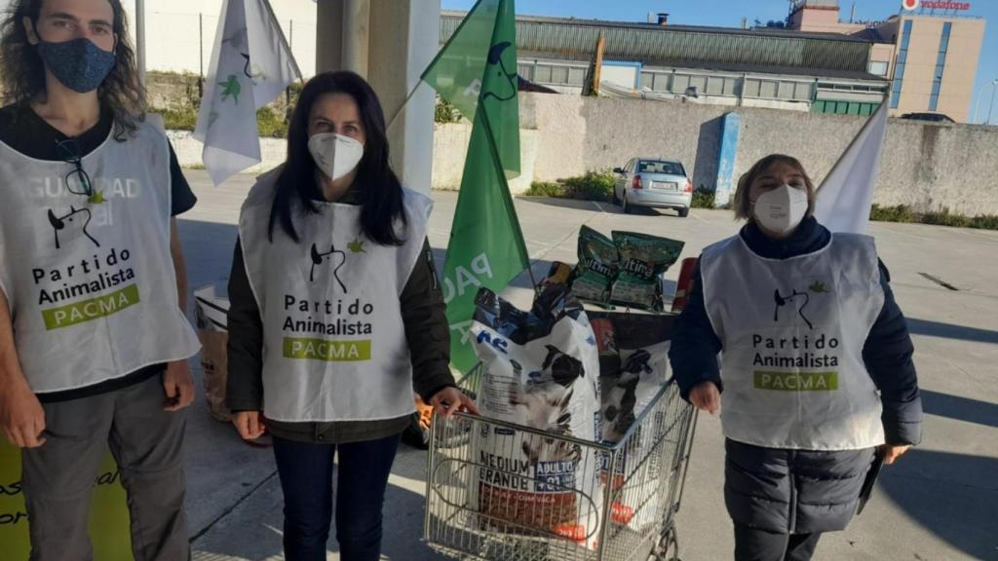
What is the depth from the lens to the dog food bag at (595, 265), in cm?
300.8
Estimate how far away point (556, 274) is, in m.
3.12
